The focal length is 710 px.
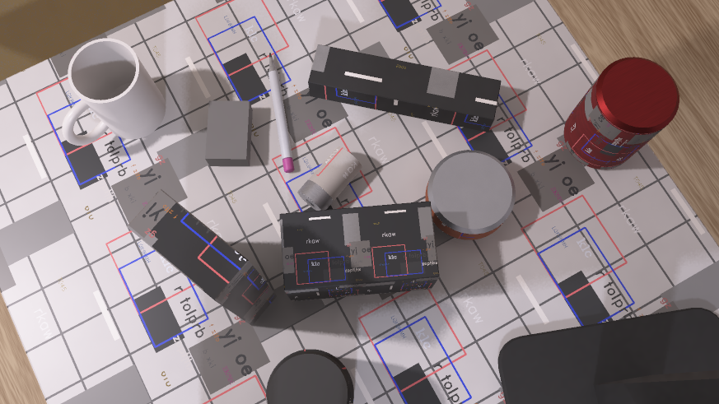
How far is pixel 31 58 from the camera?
101.5 cm

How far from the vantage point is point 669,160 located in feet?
5.399

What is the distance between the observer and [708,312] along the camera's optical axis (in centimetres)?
67.6

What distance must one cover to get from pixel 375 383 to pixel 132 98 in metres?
0.350

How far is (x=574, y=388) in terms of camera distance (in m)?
0.657

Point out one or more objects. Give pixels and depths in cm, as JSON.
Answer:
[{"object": "can", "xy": [621, 113], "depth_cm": 62.3}, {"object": "mug", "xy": [106, 81], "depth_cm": 71.9}, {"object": "battery", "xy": [329, 179], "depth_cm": 68.6}]

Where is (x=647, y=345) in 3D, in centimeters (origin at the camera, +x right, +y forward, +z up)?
(27.1, 66.8, -13.6)

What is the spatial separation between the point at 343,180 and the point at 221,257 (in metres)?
0.210

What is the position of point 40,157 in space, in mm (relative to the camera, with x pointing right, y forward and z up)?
(-327, 726, 46)

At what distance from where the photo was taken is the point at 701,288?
2.272 ft

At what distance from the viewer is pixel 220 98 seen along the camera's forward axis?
74.4 cm

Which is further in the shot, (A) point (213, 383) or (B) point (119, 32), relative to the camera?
(B) point (119, 32)

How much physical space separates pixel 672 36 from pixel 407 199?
1.304m

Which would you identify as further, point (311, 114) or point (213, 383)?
point (311, 114)

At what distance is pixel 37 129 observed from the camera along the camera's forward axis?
28.88 inches

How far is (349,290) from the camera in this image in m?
0.648

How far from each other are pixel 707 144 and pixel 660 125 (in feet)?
3.852

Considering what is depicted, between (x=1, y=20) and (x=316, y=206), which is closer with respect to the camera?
(x=316, y=206)
